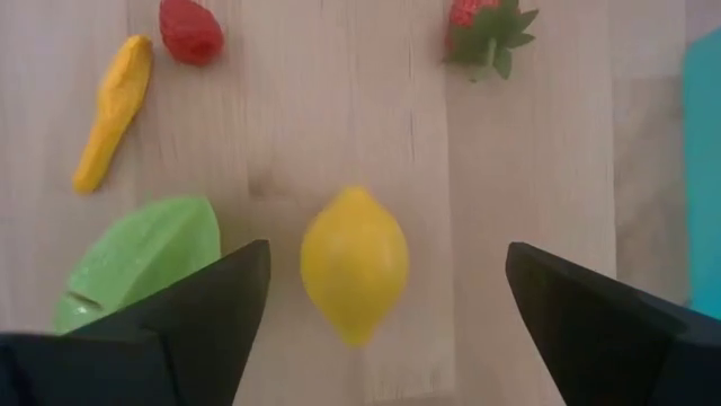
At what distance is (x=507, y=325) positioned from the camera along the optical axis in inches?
7.00

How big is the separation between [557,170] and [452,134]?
0.194ft

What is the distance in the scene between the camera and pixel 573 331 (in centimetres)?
8.0

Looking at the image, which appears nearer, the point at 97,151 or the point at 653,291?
the point at 97,151

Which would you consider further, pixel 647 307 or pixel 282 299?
pixel 282 299

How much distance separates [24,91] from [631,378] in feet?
0.71

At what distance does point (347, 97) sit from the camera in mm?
168

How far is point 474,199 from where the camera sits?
17.7 centimetres

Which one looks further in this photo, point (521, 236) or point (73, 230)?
point (521, 236)

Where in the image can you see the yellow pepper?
[110, 107]

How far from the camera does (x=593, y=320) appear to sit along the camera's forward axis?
0.245 ft

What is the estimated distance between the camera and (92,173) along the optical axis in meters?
0.14

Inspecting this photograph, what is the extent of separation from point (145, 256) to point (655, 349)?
13.7 cm

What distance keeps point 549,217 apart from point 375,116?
0.10m

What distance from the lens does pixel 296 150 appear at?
0.16 meters

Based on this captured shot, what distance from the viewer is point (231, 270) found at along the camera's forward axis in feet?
0.26

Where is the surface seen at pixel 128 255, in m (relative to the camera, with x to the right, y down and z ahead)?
(-0.077, 0.019, 0.122)

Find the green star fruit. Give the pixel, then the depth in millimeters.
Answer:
(148,254), 123 millimeters

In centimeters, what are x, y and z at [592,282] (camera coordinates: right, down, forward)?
(5.0, 1.8, 7.8)
